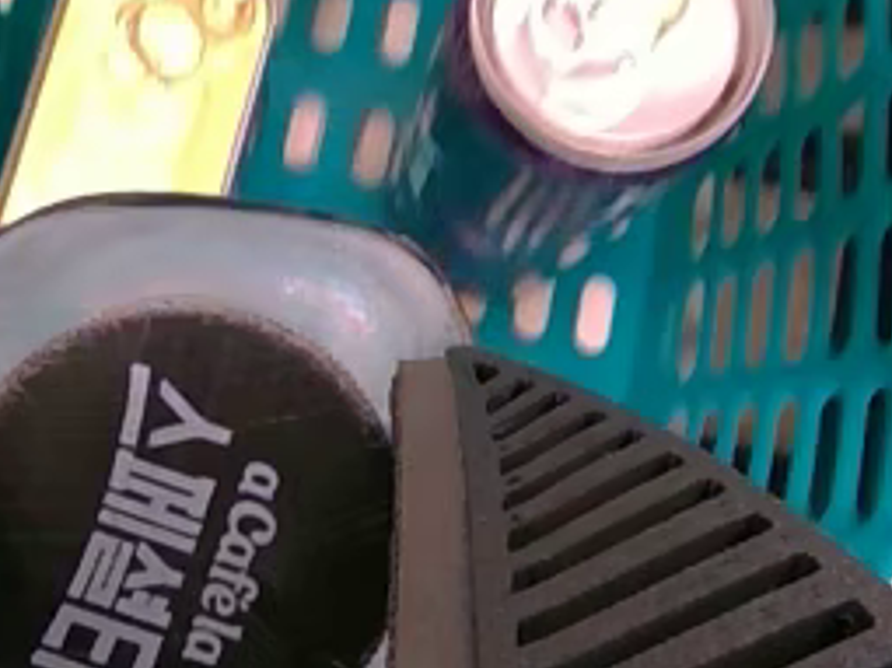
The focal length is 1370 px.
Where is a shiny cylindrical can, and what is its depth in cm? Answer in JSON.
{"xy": [606, 47], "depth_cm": 24.6}
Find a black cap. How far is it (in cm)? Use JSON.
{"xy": [173, 522], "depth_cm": 11.4}
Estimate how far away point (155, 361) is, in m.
0.114
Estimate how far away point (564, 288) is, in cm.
39.1
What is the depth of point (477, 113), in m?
0.252
